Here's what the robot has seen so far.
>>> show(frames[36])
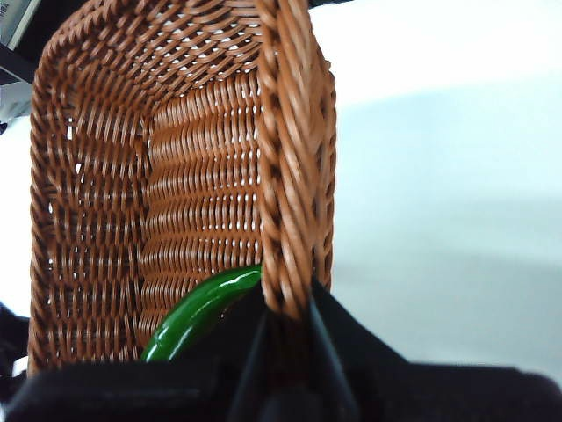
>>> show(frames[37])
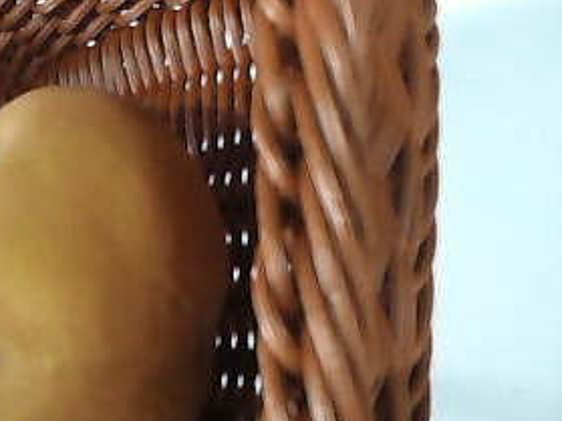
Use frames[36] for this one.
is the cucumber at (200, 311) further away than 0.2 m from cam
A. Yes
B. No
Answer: B.
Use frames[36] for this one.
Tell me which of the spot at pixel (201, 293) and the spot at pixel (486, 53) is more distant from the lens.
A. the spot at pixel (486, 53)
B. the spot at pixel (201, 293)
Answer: A.
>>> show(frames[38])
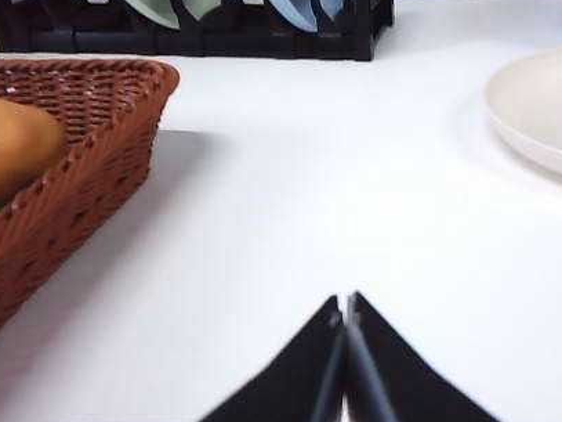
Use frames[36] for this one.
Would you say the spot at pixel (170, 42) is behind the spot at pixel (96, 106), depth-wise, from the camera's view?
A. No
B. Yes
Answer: A.
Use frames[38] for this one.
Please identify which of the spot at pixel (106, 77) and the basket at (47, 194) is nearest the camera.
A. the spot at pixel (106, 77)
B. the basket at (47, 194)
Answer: B.
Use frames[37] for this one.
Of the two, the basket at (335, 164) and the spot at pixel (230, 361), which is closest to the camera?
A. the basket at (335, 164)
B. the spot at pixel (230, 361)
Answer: A.
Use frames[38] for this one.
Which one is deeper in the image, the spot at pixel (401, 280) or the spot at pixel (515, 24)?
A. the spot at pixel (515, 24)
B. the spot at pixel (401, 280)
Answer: A.
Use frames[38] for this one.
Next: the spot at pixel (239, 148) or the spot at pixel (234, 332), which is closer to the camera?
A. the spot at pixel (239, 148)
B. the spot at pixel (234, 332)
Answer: B.
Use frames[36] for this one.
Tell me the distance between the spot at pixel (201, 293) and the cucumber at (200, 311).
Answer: 0.008 m
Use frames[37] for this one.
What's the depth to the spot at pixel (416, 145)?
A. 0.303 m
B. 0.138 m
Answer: B.
